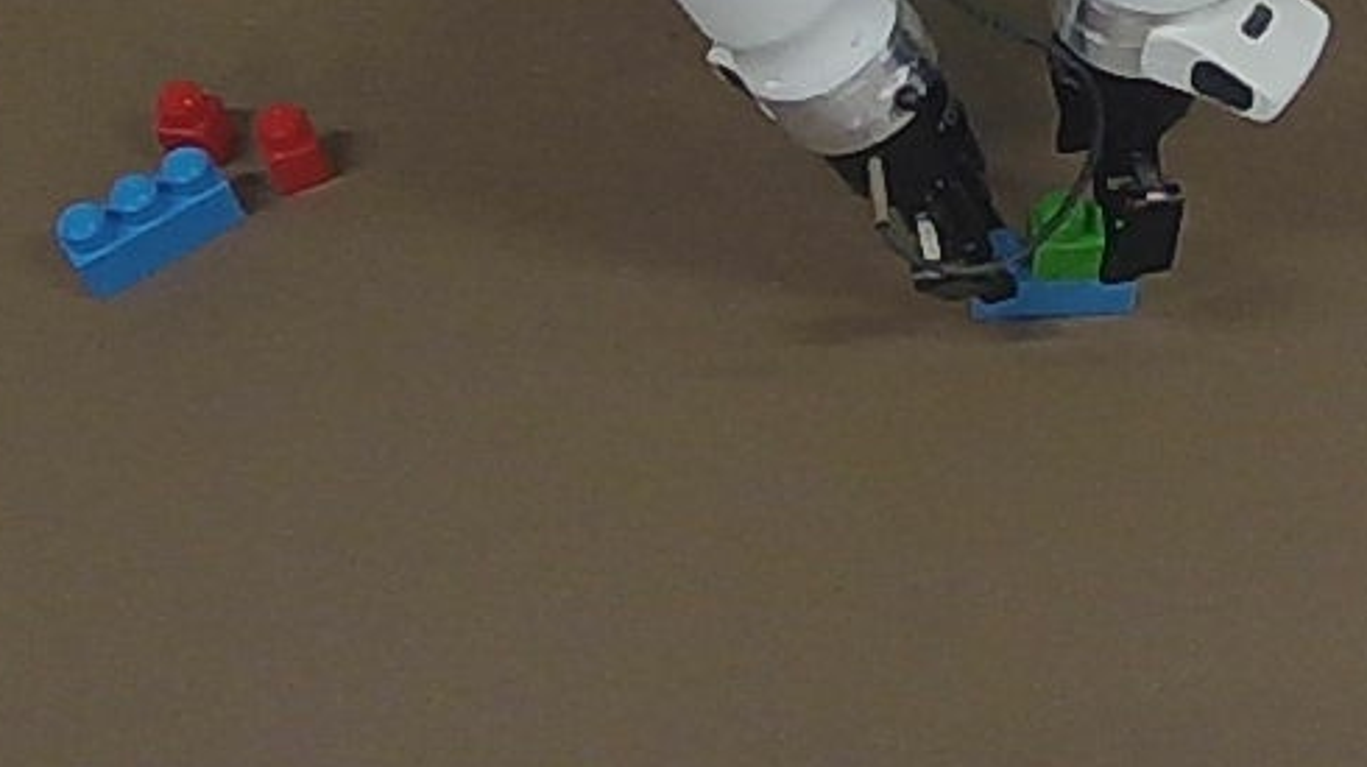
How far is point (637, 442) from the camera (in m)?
0.954
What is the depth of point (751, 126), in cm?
108.0
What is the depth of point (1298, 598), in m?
0.910
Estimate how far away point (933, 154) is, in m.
0.866
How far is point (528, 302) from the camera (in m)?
1.005
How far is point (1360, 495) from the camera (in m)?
0.943
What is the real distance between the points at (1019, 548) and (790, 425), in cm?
14.5
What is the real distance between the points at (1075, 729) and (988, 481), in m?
0.141
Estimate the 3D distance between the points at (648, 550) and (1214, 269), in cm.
37.1
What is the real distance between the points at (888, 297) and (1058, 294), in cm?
10.0
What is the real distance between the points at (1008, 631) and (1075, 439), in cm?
11.8
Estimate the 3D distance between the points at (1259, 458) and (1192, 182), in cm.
18.7
